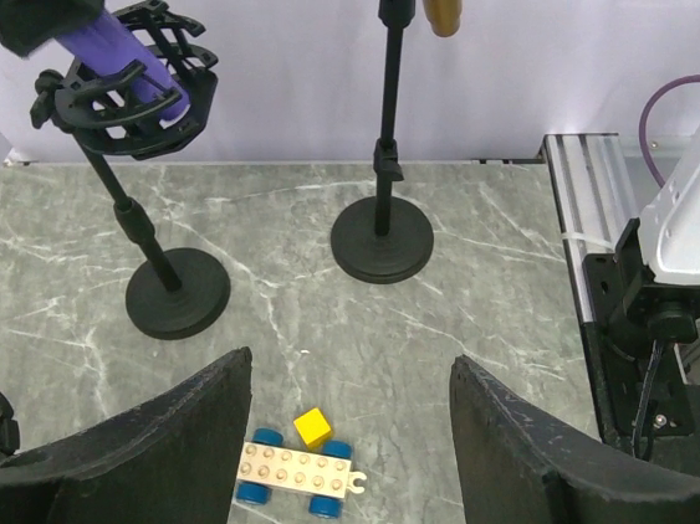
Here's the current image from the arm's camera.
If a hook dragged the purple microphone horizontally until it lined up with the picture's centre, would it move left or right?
right

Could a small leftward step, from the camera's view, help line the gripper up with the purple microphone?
yes

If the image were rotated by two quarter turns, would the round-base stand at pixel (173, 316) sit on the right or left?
right

